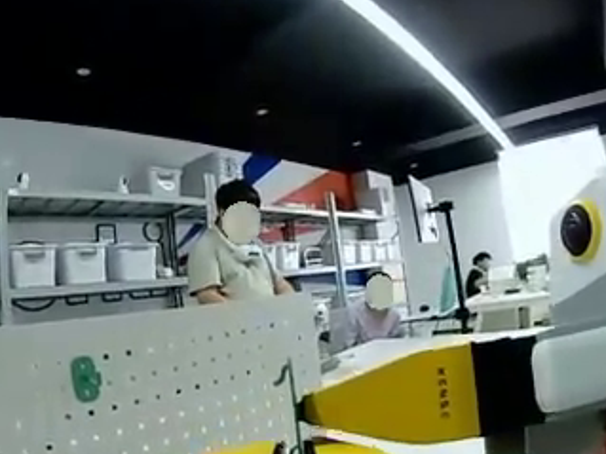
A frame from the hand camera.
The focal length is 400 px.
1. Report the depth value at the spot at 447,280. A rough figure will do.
2.3 meters
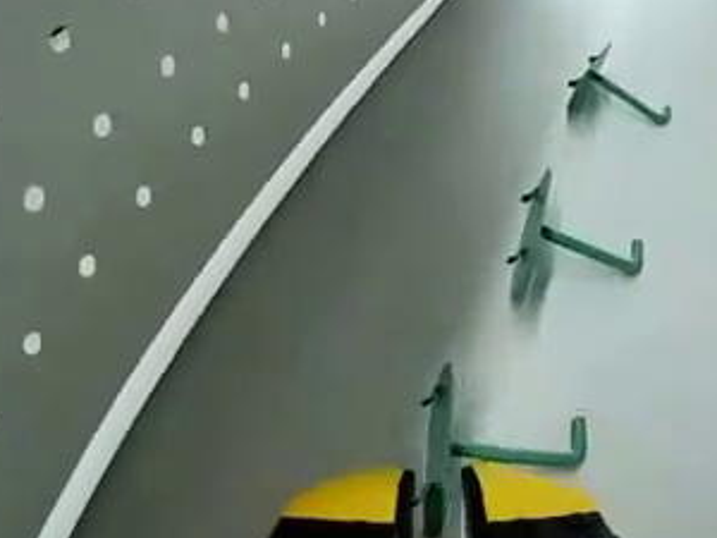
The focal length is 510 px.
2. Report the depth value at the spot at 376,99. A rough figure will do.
0.2 meters
